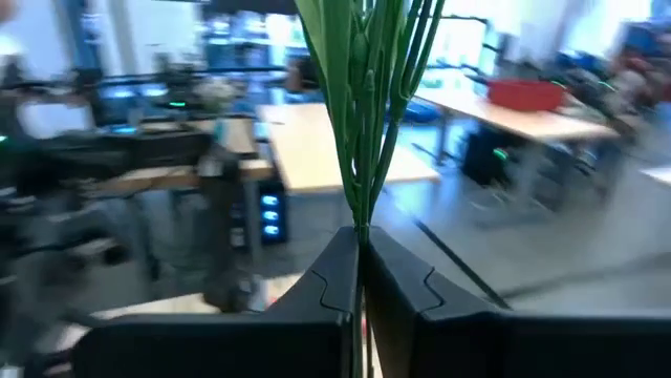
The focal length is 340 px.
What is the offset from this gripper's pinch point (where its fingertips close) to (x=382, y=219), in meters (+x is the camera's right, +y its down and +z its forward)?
(0.406, 0.267, 2.810)

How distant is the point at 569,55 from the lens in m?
3.935

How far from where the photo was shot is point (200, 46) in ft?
11.676

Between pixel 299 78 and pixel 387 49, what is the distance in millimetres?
4047

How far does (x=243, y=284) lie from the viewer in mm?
706

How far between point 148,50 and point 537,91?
3.902m

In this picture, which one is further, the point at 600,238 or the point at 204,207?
the point at 600,238

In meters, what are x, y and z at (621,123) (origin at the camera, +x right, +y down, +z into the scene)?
(2.365, -0.517, 2.767)

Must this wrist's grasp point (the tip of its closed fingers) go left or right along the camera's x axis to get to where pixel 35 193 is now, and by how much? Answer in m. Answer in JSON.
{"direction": "left", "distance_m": 0.311}

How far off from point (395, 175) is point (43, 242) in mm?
1462

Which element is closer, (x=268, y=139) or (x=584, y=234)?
(x=268, y=139)

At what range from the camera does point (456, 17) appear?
4198 mm

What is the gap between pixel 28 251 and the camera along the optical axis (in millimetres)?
301

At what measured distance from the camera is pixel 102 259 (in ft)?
1.059

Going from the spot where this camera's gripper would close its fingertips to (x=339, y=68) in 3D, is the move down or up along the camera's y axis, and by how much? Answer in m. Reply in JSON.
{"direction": "up", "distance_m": 0.052}

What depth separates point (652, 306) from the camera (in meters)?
2.026

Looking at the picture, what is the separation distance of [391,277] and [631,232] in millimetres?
3637

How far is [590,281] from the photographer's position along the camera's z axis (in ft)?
7.278

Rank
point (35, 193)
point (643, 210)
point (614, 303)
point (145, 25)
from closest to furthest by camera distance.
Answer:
point (35, 193), point (614, 303), point (643, 210), point (145, 25)

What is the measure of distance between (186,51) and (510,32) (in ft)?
12.536

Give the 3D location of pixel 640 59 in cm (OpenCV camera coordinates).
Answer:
(316.4, -130.8, 347.8)

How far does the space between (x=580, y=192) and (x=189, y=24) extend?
14.356ft

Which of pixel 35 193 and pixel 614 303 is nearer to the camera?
pixel 35 193

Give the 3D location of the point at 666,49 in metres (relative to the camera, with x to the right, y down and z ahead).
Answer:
(3.317, -1.357, 3.370)

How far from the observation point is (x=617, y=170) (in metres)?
3.077

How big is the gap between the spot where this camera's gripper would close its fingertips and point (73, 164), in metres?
0.391

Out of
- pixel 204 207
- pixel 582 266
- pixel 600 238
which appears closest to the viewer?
pixel 204 207
